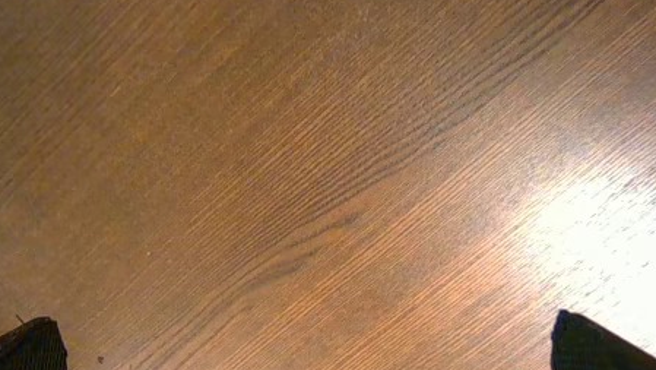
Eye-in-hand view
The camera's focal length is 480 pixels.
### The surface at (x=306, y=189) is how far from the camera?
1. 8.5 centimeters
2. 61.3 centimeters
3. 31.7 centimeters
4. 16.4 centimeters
3

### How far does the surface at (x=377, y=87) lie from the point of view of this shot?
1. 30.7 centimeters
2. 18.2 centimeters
1

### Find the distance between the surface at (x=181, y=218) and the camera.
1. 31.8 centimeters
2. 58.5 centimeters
1

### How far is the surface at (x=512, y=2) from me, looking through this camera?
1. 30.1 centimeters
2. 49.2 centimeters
1

